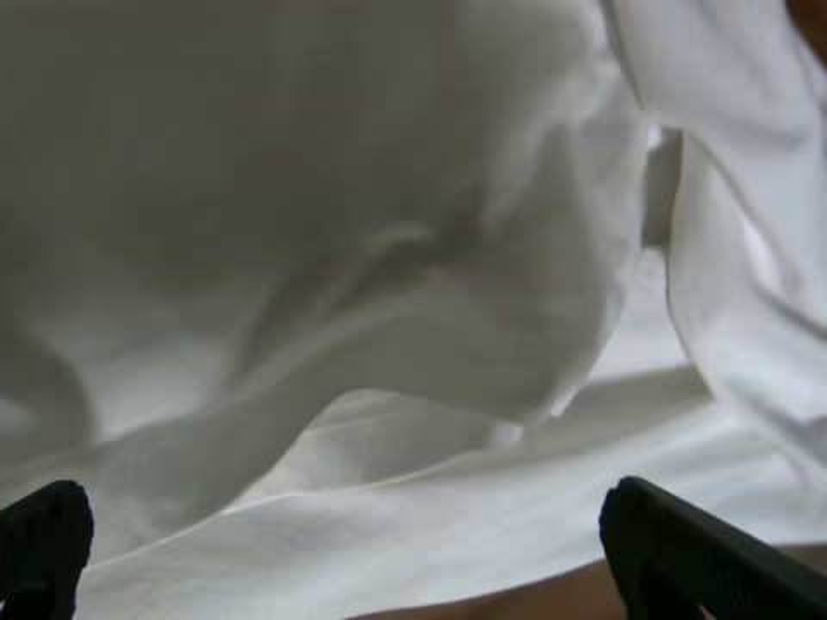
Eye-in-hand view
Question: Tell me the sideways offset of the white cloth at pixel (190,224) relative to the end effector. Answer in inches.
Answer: 1.3 in to the left

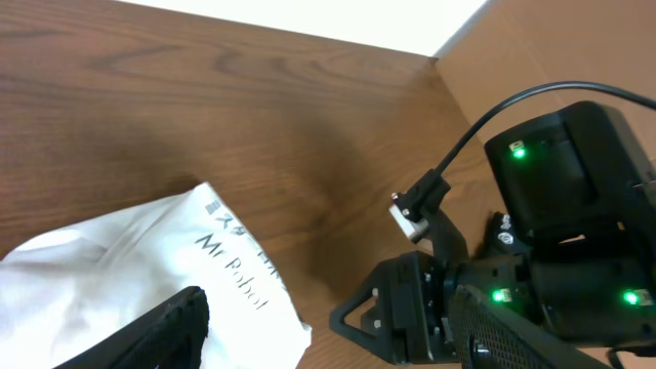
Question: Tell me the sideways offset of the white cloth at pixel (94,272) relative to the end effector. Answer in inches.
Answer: 6.5 in to the left

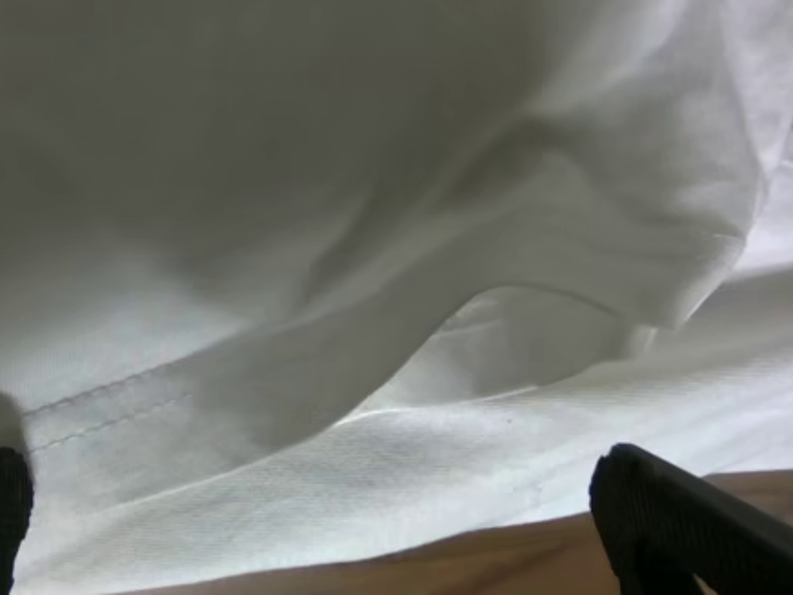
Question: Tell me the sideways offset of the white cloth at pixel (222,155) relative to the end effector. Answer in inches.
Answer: 0.6 in to the left

